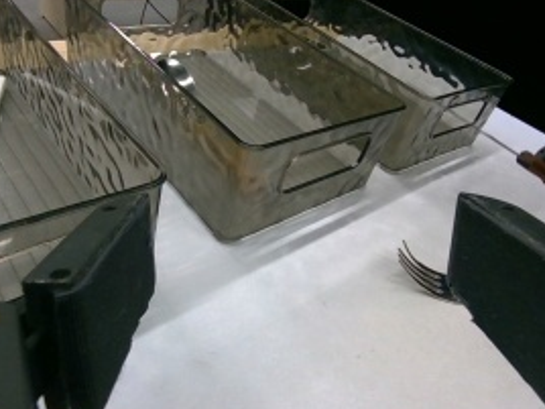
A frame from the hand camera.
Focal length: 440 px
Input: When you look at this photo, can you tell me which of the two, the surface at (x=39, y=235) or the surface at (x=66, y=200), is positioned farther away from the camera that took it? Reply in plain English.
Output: The surface at (x=66, y=200) sits farther back.
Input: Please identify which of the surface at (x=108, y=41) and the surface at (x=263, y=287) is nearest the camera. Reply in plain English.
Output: Going with the surface at (x=263, y=287).
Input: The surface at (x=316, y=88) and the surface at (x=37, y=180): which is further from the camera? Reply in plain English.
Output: the surface at (x=316, y=88)
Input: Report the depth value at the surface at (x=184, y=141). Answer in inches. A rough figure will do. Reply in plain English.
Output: Around 11 inches.
